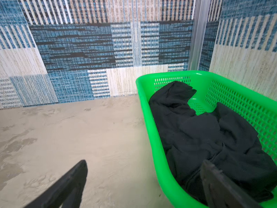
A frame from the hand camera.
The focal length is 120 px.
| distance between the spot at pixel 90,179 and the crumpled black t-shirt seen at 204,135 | 228 mm |
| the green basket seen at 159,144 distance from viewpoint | 155 mm |
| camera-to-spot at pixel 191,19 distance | 409 mm |
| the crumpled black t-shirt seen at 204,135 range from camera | 218 mm |
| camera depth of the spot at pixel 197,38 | 437 mm |
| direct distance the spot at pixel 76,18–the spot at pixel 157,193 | 496 mm |
